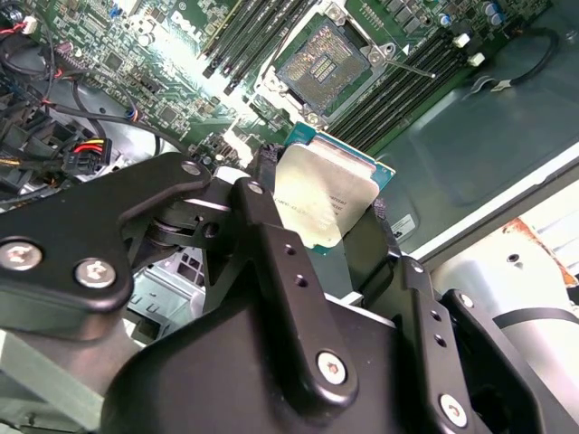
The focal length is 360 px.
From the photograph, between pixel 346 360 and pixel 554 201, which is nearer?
pixel 346 360

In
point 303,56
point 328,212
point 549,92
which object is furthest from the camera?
point 303,56

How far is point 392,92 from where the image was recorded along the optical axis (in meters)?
0.300

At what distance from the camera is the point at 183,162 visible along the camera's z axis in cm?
10.5

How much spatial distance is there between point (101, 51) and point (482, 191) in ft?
0.994

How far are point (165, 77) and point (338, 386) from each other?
302 mm

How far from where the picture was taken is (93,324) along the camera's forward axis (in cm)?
6.0

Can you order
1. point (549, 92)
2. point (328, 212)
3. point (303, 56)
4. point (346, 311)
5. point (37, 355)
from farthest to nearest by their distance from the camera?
point (303, 56)
point (549, 92)
point (328, 212)
point (346, 311)
point (37, 355)

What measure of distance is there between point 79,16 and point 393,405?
33.6 centimetres

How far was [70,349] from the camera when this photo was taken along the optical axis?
6.0cm

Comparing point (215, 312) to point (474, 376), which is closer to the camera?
point (215, 312)

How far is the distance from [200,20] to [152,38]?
0.042 metres

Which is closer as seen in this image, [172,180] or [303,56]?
[172,180]

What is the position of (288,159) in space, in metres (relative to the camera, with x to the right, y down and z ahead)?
(0.000, -0.022, 0.142)

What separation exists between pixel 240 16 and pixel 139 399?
0.283 m

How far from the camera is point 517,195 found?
0.602 ft

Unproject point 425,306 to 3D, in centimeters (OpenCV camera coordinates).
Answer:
(3.8, 2.5, 9.8)

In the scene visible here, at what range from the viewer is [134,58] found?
0.958 feet

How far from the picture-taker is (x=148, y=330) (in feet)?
1.157

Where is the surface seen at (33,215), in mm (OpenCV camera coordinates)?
(-48, 0, 67)

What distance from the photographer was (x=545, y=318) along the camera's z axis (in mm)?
330

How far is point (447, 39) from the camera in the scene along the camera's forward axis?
275 mm
